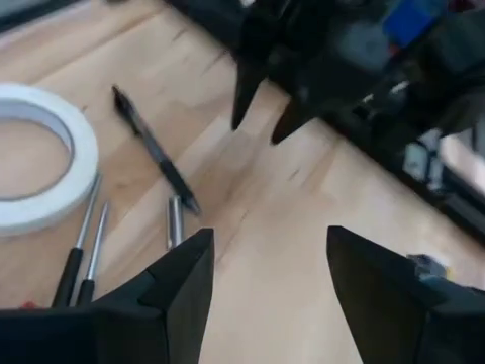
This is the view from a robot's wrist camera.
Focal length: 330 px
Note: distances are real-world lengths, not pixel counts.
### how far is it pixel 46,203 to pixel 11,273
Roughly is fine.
5 cm

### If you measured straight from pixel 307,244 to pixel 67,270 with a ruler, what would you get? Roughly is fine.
20 cm

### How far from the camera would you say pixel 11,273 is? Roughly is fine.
20 cm

